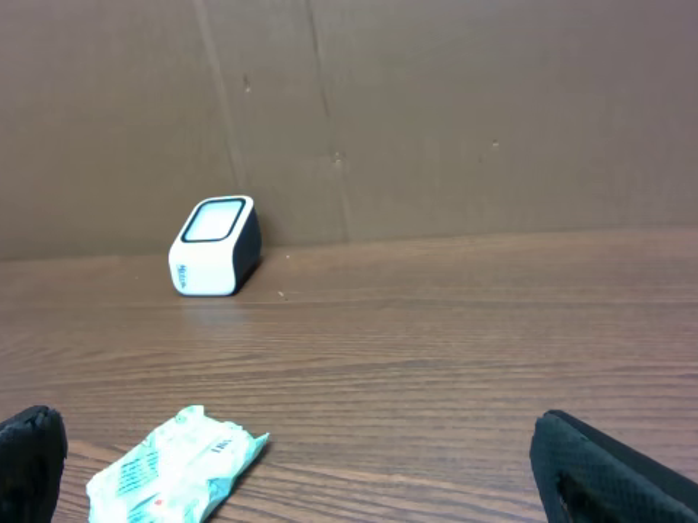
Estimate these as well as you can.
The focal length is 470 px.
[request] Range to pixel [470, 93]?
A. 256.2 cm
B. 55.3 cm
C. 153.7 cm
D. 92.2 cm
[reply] B
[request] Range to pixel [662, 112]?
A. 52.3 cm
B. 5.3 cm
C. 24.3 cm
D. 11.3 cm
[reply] A
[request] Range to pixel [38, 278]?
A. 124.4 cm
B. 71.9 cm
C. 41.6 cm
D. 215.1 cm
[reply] B
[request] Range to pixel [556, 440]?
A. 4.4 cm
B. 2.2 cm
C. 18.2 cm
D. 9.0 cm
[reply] D
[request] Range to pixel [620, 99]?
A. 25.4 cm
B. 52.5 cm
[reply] B
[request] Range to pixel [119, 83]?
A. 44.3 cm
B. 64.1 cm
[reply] B
